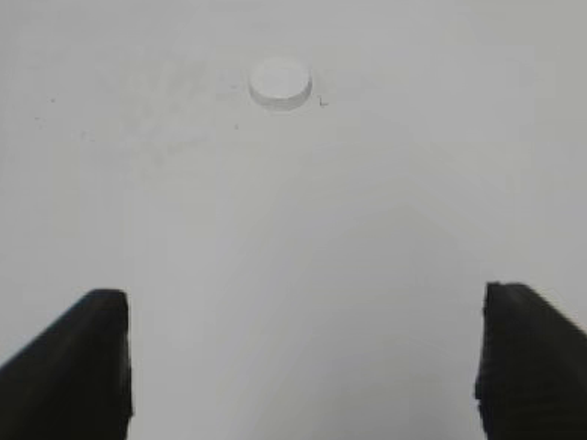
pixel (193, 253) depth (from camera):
40.1 cm
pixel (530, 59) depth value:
48.5 cm
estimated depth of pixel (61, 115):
45.9 cm
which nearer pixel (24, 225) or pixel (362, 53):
Pixel (24, 225)
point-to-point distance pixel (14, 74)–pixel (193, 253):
18.5 cm
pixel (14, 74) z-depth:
47.9 cm
